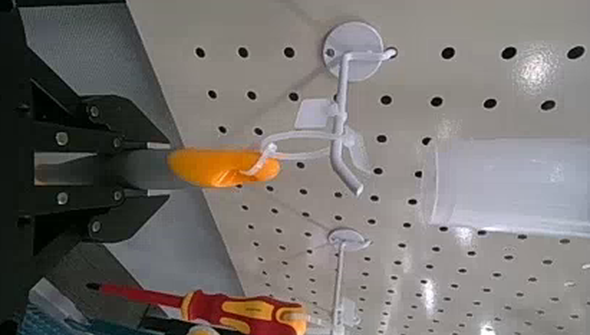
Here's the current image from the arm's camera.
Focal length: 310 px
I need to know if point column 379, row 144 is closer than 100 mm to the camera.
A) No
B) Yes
A
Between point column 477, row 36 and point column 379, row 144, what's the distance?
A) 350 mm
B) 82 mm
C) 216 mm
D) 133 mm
B
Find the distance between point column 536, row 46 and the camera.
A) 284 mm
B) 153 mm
B
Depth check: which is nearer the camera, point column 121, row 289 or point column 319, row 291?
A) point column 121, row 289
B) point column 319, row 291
A
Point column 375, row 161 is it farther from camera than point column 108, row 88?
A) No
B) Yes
A
